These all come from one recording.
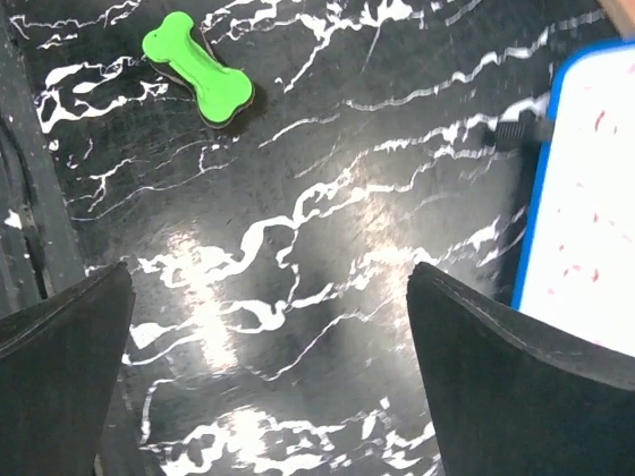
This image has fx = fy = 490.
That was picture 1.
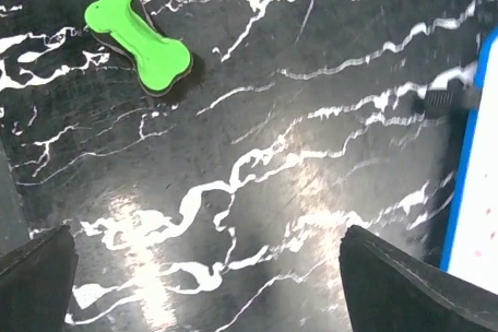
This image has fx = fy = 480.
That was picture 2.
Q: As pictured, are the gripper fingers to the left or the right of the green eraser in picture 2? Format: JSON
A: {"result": "right"}
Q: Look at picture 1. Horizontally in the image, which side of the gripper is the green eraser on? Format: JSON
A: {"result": "left"}
